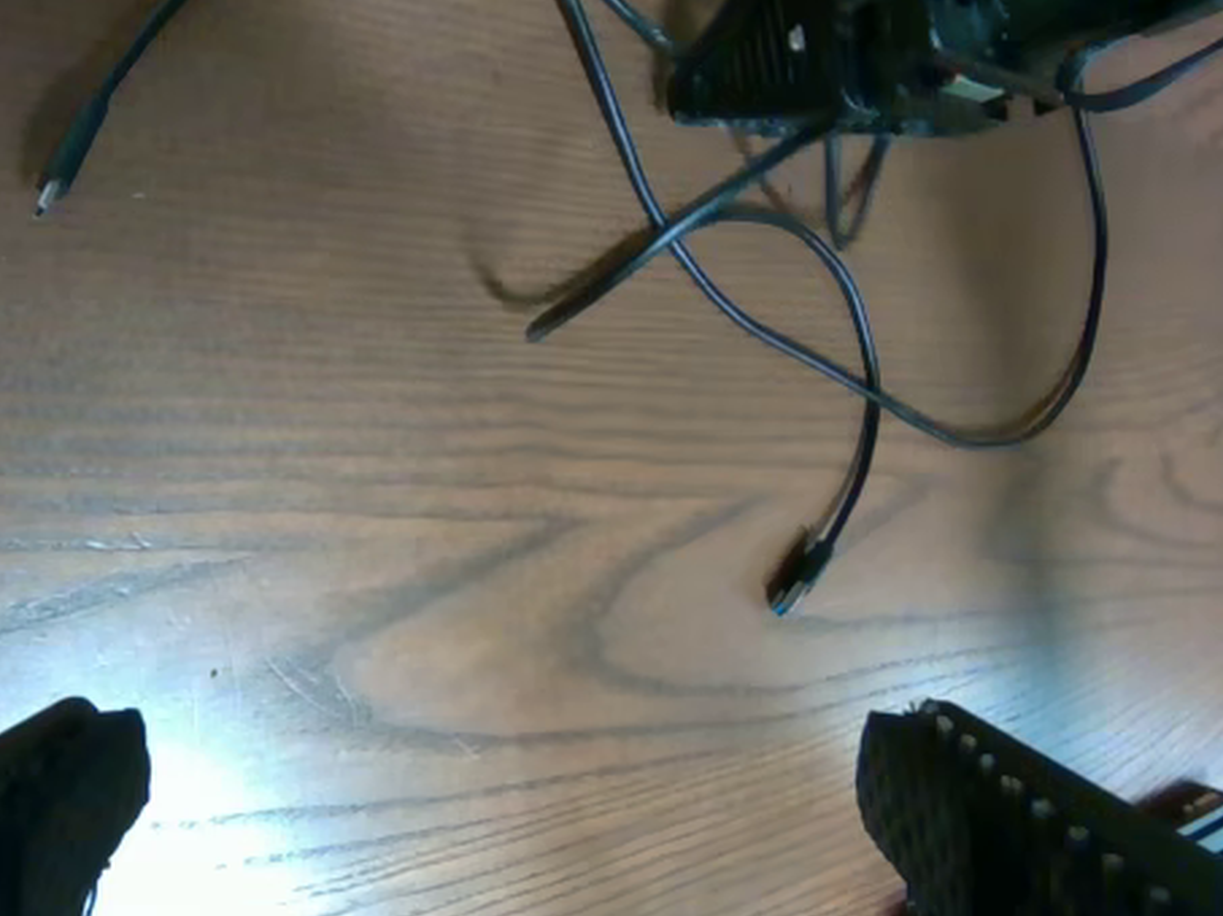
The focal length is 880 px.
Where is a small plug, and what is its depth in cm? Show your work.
Pixel: (811, 552)
Opposite edges: (775, 609), (820, 538)
Apparent size = sqrt((820 - 775)**2 + (609 - 538)**2) = 84 px
Real size ~ 3.6 cm
Depth = focal length * real size / apparent size = 880 * 3.6 / 84 = 37.7 cm
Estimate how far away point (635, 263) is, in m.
0.307
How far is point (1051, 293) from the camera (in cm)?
44.2
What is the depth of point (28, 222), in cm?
21.7
